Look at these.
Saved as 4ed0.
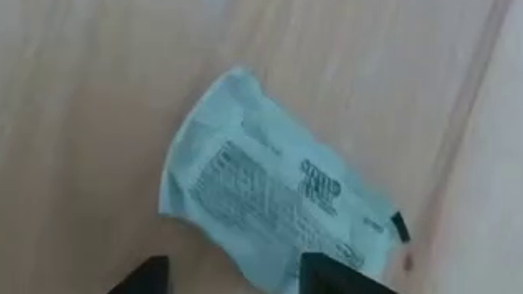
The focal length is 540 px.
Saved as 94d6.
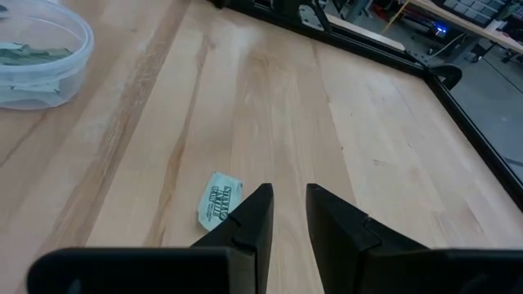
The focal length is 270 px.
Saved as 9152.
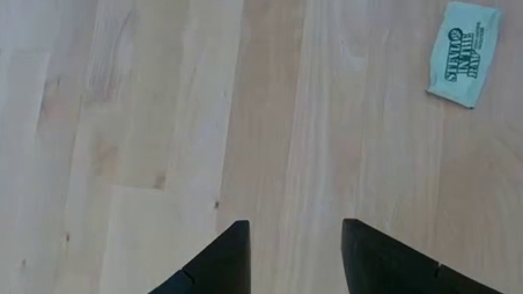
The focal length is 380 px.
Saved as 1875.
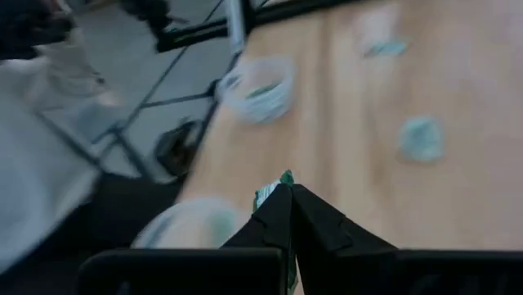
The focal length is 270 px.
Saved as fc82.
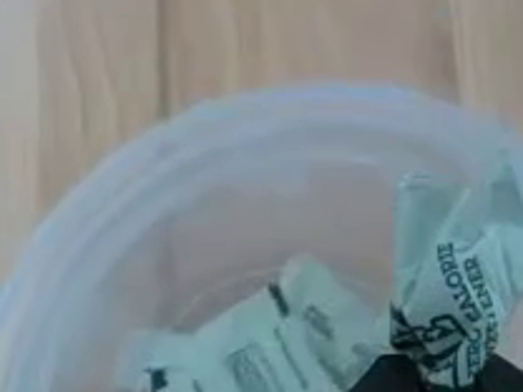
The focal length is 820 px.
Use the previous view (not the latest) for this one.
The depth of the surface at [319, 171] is 28.4 cm.
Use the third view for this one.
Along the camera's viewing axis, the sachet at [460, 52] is 22.6 cm out.
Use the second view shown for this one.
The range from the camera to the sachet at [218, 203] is 22.4 cm.
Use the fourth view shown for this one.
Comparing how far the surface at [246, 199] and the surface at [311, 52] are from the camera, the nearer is the surface at [246, 199].
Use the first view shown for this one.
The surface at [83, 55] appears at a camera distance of 10.0 cm.
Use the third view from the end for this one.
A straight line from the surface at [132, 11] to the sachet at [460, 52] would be 25.2 cm long.
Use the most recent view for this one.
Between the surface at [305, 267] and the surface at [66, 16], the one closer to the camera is the surface at [305, 267].
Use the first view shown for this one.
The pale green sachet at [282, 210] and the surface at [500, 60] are 6.6 cm apart.
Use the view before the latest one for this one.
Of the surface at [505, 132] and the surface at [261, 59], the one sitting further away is the surface at [261, 59].
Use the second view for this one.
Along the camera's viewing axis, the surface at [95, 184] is 20.1 cm out.
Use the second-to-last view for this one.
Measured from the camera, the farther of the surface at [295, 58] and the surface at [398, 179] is the surface at [295, 58].
